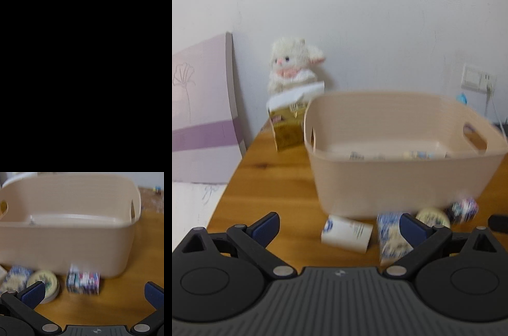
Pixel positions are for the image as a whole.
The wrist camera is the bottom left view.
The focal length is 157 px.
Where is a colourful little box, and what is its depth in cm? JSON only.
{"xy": [83, 281], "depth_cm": 22.8}
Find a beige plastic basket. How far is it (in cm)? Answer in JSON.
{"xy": [60, 234], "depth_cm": 18.0}
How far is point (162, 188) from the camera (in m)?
0.545
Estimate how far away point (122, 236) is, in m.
0.185
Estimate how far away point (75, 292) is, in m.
0.239
